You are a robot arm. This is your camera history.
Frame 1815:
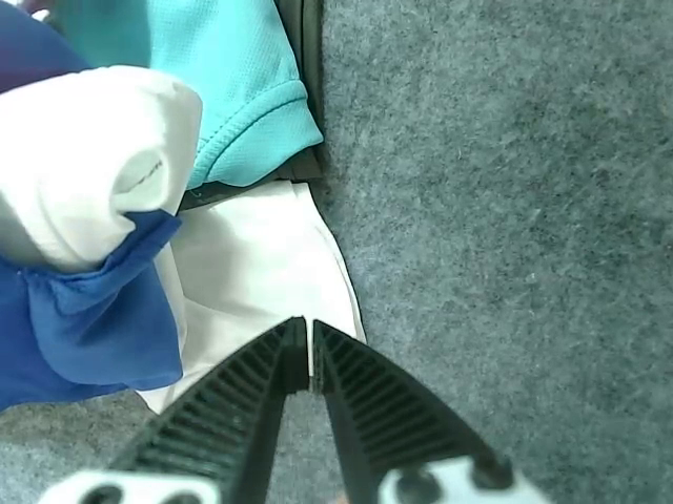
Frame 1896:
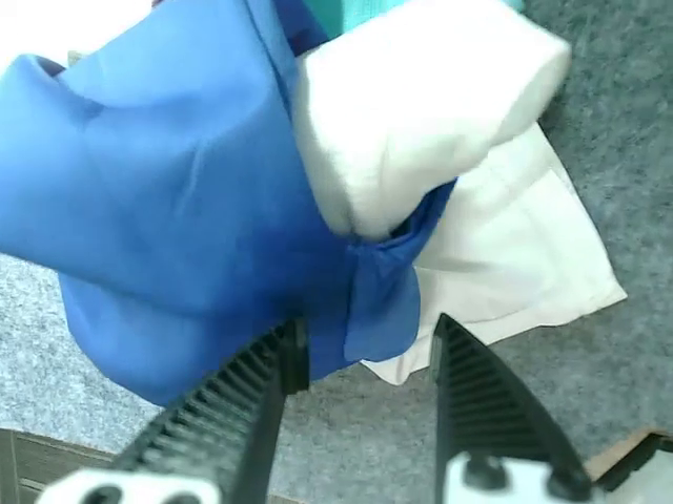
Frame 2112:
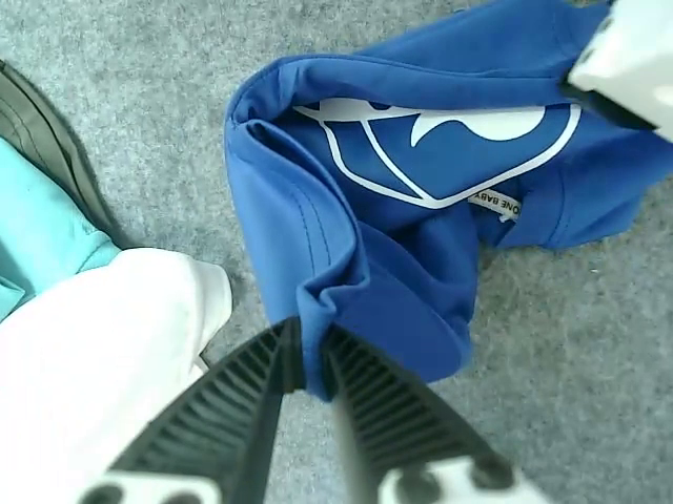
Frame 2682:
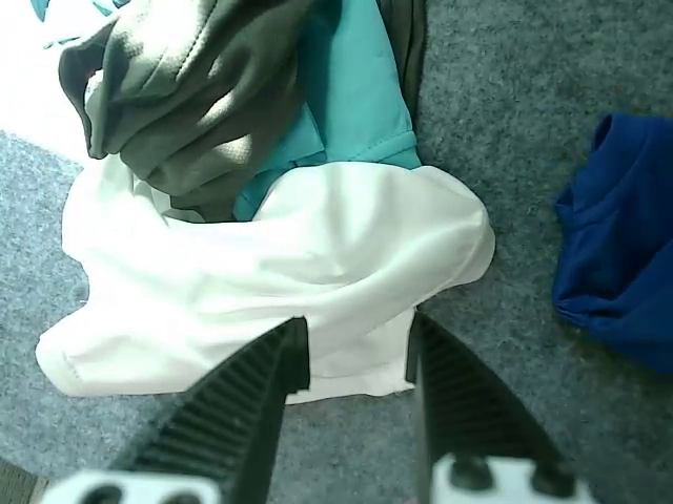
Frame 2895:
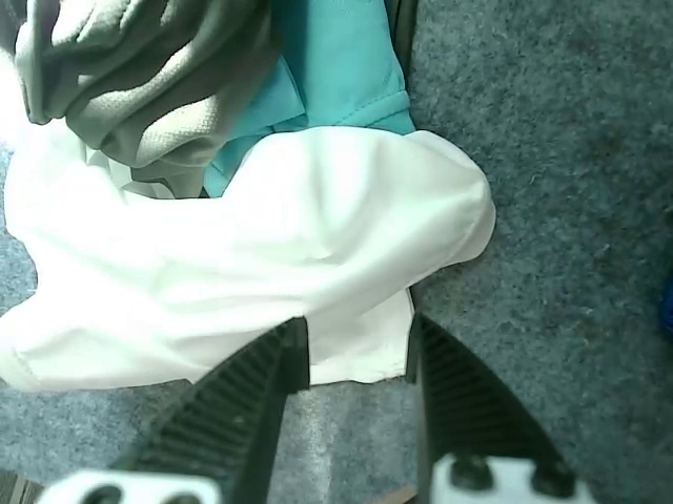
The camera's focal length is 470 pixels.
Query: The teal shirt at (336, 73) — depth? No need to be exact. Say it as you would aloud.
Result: Twenty centimetres.
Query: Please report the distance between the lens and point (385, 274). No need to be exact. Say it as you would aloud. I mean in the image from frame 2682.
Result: Twenty-one centimetres.
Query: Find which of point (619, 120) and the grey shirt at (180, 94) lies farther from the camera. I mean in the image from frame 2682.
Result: Point (619, 120).
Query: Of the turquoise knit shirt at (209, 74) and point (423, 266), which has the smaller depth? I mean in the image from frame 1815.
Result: The turquoise knit shirt at (209, 74).
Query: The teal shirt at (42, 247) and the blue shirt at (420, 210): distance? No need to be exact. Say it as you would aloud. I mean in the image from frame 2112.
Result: Nineteen centimetres.
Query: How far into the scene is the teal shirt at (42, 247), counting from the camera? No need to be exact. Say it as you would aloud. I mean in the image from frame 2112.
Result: Twenty-four centimetres.
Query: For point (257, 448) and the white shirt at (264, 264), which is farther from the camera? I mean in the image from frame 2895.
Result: The white shirt at (264, 264).
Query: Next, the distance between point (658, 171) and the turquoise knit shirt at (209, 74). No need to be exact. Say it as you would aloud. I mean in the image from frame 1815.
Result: Twenty-one centimetres.
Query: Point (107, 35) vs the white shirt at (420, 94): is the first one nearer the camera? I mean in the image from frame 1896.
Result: No.
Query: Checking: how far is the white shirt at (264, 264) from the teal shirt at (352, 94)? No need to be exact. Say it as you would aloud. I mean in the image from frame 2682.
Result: Ten centimetres.
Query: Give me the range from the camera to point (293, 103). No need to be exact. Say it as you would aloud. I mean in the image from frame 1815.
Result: Twenty centimetres.
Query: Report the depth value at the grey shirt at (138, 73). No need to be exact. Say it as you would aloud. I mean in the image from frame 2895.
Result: Sixteen centimetres.
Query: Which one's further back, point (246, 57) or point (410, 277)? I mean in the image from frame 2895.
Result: Point (410, 277).
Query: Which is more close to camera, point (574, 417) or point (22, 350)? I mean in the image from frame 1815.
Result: Point (22, 350).
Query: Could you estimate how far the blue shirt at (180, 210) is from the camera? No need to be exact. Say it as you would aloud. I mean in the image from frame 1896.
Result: Ten centimetres.
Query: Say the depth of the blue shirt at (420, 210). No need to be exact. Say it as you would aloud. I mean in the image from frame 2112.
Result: Twenty-two centimetres.
